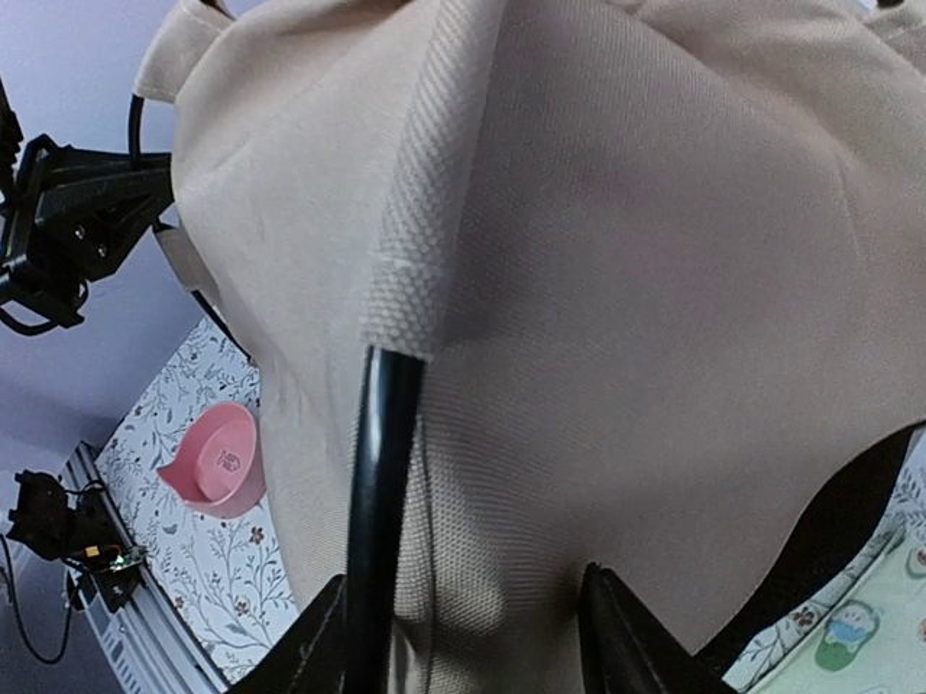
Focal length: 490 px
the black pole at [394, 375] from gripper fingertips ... 6.3 cm
